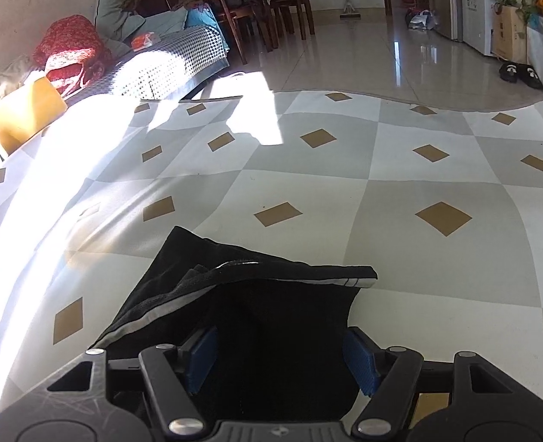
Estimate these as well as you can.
* **depth diff the point at [238, 55] - the red blanket at [70, 48] (cm):** 98.0
* **true distance the point at [381, 219] to the yellow cushion at [25, 110] (cm):** 90.7
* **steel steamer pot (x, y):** Not in view
